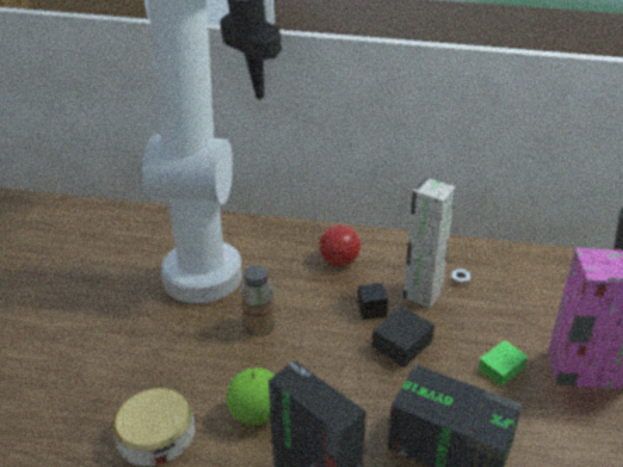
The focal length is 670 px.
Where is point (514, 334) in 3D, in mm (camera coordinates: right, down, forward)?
(276, 138, 899)

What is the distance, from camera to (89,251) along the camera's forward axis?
3.484 ft

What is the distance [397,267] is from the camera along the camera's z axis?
3.354 ft

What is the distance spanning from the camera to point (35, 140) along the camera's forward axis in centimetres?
153.2

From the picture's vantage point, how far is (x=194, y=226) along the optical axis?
909 millimetres

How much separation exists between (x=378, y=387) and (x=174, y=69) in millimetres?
455

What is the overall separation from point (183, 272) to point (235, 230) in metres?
0.165

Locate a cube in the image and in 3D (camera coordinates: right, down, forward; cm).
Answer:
(372, 300), at (8.3, 9.1, 90.8)

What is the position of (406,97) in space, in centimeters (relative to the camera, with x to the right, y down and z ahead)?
(18.5, -26.6, 129.6)

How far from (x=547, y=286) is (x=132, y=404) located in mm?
600

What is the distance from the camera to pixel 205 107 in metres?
0.839

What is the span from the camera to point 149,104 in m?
1.421

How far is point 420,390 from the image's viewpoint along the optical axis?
728 millimetres

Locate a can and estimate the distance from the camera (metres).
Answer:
[153, 427], 0.745 metres

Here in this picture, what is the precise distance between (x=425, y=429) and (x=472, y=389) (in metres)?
0.070

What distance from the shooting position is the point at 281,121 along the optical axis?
1382 millimetres

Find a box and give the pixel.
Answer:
(403, 335)
